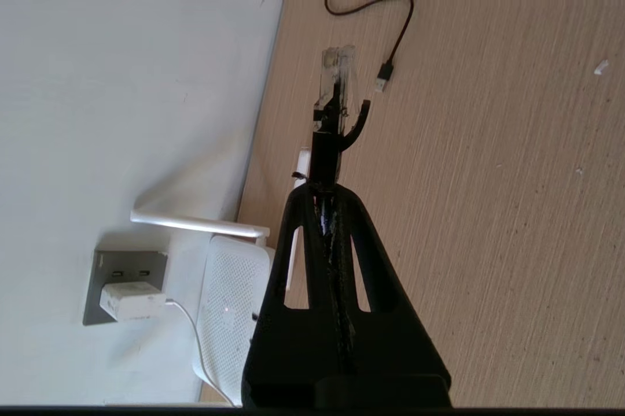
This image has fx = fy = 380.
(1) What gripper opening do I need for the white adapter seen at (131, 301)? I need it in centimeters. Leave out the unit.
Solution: 4.3
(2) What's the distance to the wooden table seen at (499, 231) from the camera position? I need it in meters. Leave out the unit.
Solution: 0.323
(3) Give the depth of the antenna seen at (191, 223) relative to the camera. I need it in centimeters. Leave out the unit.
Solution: 44.3
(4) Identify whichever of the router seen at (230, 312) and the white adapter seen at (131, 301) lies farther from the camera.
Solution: router
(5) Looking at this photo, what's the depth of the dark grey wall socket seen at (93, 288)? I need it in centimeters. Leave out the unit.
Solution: 41.2
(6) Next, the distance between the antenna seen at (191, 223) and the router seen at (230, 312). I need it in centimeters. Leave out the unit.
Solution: 12.6
